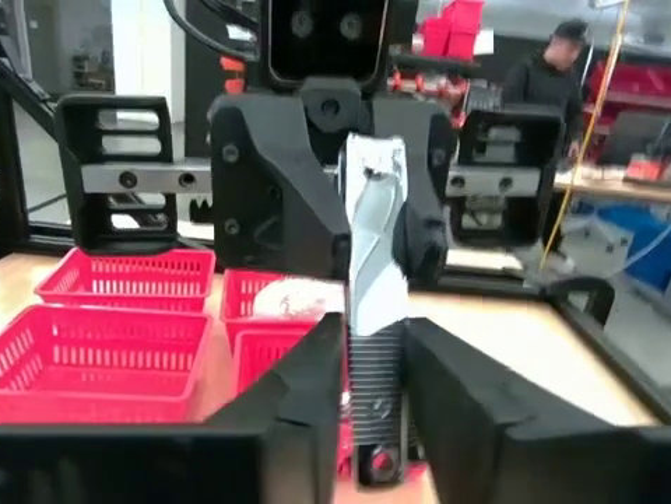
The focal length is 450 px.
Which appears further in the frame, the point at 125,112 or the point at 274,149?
the point at 125,112

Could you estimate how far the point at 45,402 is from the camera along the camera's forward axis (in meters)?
0.28

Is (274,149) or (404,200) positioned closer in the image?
(404,200)

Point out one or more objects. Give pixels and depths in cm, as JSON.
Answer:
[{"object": "small silver tube", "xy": [371, 266], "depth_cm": 10.4}]

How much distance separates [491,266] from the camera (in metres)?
0.68

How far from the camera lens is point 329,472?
0.242ft

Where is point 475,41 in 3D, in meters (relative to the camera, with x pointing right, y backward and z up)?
(0.607, -1.957, 0.910)

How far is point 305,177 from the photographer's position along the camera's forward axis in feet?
0.41

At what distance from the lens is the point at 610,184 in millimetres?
2143

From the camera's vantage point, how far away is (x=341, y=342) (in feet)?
0.29

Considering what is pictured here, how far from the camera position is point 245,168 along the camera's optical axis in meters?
0.15

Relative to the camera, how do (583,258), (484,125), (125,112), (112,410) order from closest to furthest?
1. (125,112)
2. (484,125)
3. (112,410)
4. (583,258)

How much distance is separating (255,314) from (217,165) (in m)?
0.27

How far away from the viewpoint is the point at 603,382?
1.508ft

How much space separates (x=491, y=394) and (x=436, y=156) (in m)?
0.11

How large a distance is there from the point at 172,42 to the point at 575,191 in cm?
384.0

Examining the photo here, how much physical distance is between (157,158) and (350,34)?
0.285 ft

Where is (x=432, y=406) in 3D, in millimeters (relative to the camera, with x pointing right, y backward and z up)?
(18, -84, -29)
